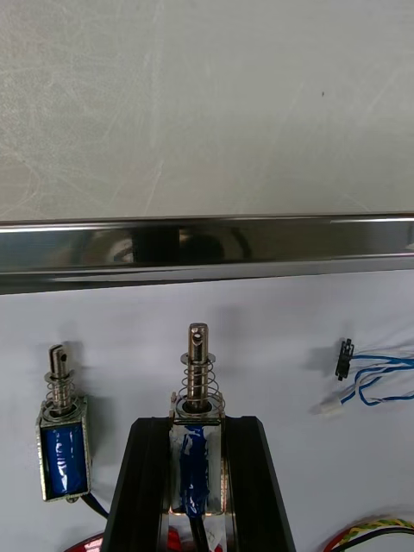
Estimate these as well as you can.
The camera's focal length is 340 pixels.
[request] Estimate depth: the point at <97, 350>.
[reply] ~117 mm
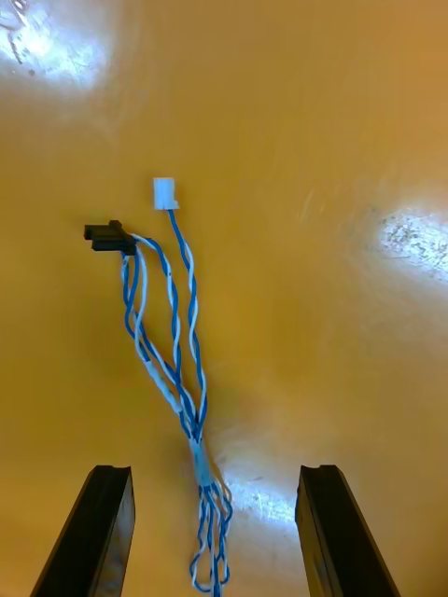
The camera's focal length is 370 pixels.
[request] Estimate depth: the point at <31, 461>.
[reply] ~130 mm
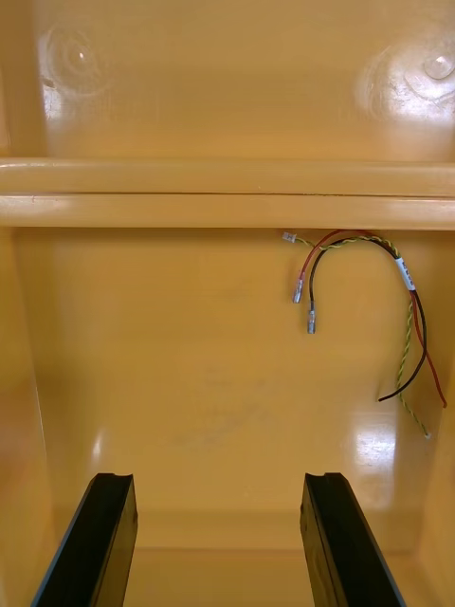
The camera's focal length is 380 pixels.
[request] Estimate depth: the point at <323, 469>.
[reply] ~289 mm
